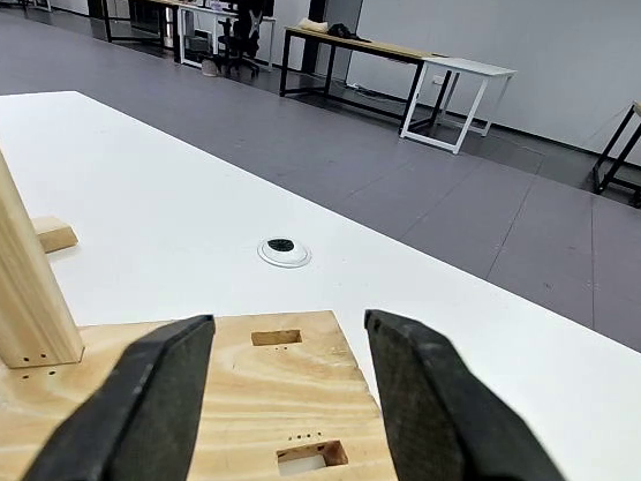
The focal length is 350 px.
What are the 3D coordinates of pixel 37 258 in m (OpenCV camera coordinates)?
(-0.135, 0.009, 0.161)

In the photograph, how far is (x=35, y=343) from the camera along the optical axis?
173 mm

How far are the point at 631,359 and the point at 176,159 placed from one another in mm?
572

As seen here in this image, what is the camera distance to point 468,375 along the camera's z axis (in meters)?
0.063

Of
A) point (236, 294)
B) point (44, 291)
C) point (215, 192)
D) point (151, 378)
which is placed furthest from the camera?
point (215, 192)

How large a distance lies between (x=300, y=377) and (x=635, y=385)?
298mm

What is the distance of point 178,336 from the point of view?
0.074 meters

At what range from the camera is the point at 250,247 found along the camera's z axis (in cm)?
36.2

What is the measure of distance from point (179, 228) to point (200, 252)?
4.9cm

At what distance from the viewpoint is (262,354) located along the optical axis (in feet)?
0.677

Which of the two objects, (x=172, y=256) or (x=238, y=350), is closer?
(x=238, y=350)

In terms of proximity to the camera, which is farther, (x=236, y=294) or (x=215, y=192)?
(x=215, y=192)

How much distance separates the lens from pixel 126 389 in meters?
0.057

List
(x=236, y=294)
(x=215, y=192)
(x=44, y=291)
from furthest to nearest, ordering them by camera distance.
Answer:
(x=215, y=192) > (x=236, y=294) > (x=44, y=291)

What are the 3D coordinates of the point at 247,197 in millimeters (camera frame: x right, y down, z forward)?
(-95, -54, 454)

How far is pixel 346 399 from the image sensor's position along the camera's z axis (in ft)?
0.623

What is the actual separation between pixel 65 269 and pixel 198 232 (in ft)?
0.408

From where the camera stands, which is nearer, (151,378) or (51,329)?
(151,378)

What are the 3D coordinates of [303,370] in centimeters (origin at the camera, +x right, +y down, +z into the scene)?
(-1.0, 7.8, 20.2)

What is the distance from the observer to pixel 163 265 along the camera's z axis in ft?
1.030

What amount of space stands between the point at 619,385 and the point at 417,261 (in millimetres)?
201

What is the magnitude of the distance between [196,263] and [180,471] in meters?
0.274

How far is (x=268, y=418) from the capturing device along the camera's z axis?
17.2 cm
